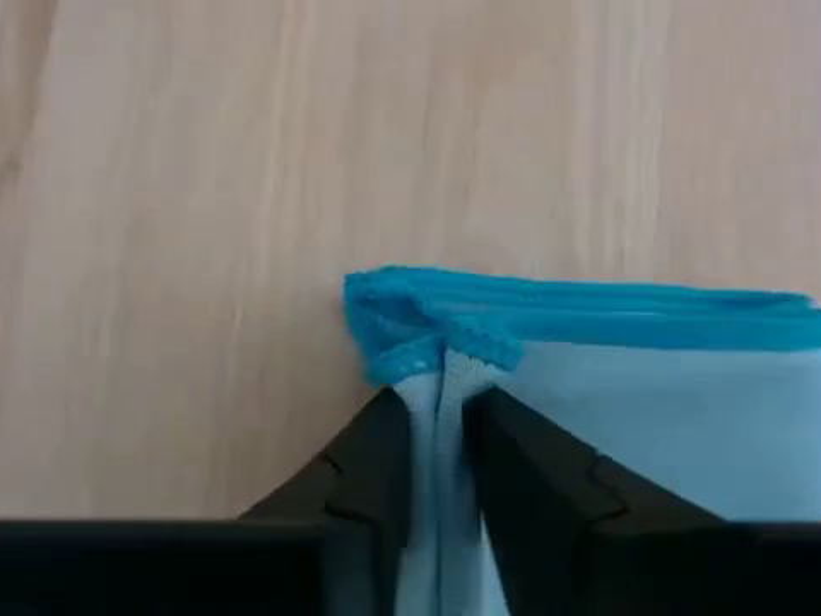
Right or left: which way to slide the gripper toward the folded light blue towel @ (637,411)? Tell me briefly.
Going by the photo, right.
